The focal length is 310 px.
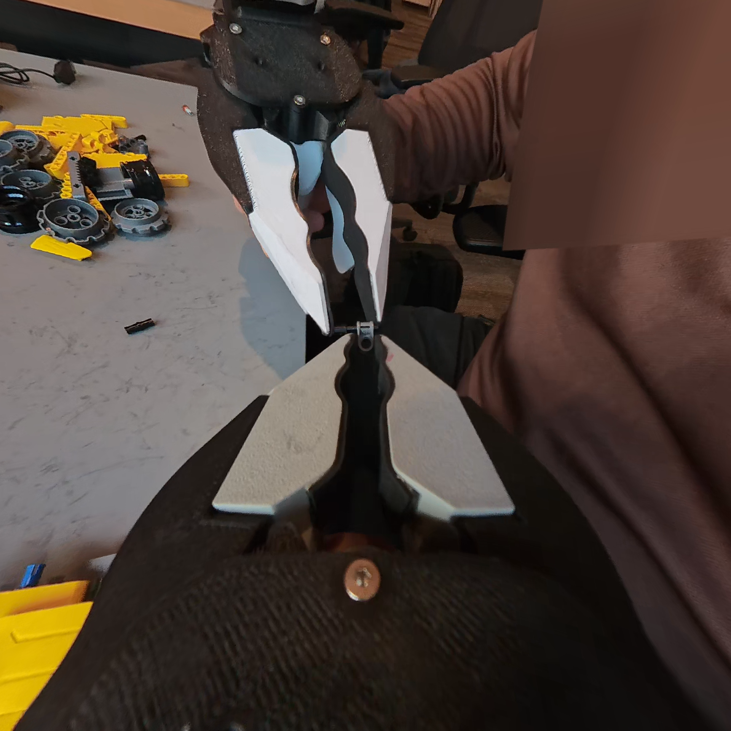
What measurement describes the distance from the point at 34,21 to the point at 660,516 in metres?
0.805

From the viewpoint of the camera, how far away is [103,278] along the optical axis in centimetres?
21.9

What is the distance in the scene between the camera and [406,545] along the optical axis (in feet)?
0.579

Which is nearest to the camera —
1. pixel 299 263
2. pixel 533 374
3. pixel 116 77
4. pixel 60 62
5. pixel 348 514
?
pixel 299 263

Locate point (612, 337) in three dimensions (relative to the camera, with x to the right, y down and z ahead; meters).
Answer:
(0.155, -0.018, 0.193)

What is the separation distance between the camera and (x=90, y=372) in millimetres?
179

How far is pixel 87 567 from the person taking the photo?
0.429ft

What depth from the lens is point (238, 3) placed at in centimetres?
14.7

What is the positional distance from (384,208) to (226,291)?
0.465ft

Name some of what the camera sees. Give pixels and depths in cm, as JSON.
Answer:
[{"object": "loose black peg", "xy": [138, 326], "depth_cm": 19.8}, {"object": "small grey connector", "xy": [364, 335], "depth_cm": 14.6}]

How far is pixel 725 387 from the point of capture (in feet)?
0.482

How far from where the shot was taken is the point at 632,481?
0.548 ft

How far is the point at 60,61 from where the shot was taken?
0.358 metres

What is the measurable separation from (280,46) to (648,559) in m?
0.319

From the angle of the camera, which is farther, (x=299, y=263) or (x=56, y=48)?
(x=56, y=48)

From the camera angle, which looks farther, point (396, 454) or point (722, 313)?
point (722, 313)

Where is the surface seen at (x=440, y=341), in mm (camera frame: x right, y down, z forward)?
(90, -29, 366)

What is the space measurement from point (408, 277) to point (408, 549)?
0.640 metres
